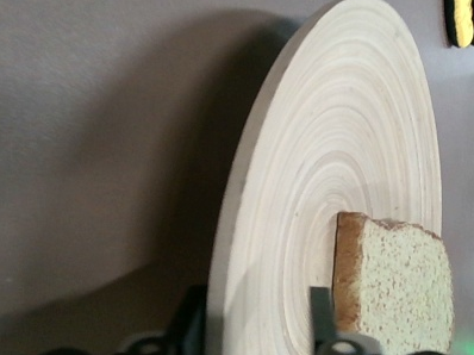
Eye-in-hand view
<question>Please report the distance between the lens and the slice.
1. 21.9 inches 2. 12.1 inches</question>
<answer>2.</answer>
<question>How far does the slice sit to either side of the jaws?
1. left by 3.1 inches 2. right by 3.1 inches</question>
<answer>2.</answer>
